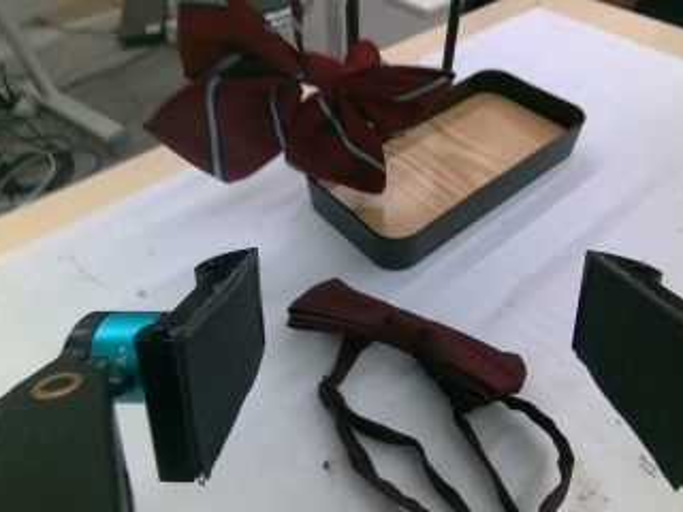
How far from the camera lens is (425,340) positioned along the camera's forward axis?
0.732 feet

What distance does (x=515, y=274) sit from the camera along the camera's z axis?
0.277m

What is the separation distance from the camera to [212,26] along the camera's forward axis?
0.681 feet

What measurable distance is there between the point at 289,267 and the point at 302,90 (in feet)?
0.359

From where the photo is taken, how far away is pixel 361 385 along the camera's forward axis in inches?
9.46

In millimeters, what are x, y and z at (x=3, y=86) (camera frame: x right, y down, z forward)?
(-1187, -598, 1707)

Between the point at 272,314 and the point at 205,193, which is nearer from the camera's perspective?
the point at 272,314

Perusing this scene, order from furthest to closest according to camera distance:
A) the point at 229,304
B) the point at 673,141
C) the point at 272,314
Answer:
the point at 673,141 → the point at 272,314 → the point at 229,304

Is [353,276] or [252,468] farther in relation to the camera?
[353,276]

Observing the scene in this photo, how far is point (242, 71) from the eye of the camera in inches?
8.89

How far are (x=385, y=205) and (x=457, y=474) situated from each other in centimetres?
17.2

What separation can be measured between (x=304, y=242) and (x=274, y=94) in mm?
102

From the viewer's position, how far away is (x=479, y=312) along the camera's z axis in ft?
0.861

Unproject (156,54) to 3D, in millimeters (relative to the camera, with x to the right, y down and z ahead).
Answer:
(-732, -804, 1891)

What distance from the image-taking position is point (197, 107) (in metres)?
0.238

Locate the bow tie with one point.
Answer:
[406, 342]

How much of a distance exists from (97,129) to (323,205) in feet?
4.603

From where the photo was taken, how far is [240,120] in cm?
24.1
